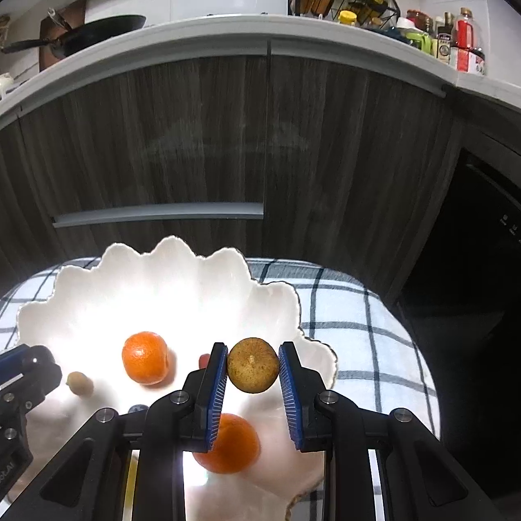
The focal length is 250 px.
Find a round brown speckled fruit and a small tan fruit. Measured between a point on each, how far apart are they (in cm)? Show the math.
Round brown speckled fruit: at (252, 365), depth ≈ 10.8 cm
Small tan fruit: at (80, 383), depth ≈ 17.0 cm
Gap across the image ≈ 16.0 cm
Depth gap = 17.0 - 10.8 = 6.2 cm
Straight-line distance = √(gap across the image² + depth gap²) = √(16.0² + 6.2²) = 17.2 cm
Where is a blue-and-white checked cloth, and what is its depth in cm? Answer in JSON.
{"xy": [364, 327], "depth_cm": 23.6}
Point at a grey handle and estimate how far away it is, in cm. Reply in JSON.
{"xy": [160, 215], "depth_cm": 52.0}
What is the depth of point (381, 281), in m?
0.66
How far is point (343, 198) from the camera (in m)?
0.49
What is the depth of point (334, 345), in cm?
22.6
